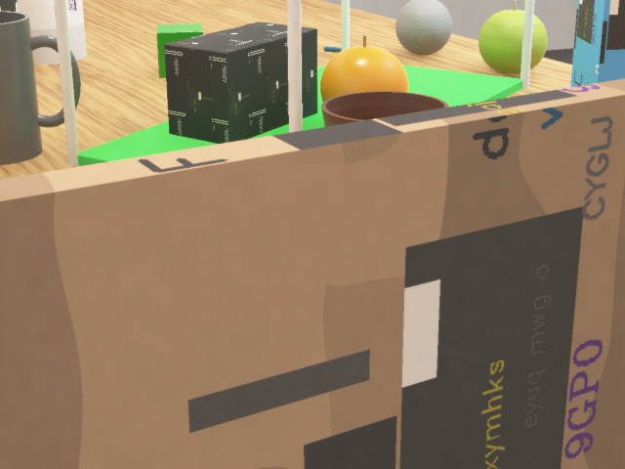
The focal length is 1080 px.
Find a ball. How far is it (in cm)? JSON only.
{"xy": [423, 26], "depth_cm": 123.2}
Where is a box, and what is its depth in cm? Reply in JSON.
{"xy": [236, 82], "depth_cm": 88.3}
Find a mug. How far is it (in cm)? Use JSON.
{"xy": [22, 89], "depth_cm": 86.8}
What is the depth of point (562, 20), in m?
4.57
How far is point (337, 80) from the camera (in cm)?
90.3
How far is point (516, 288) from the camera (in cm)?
41.5
